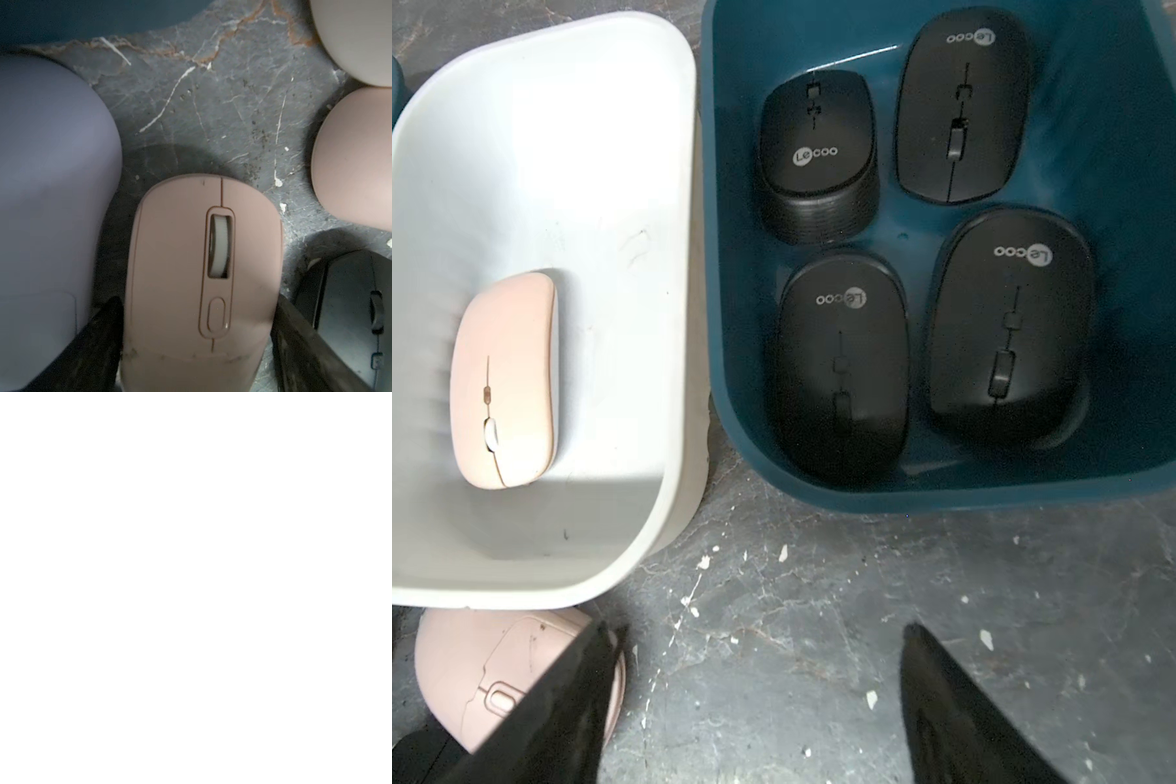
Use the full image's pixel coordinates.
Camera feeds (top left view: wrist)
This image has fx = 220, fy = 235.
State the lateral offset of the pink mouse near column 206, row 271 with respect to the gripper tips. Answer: 0.3cm to the right
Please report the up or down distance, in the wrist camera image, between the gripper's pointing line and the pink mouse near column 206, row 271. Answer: 3.4cm up
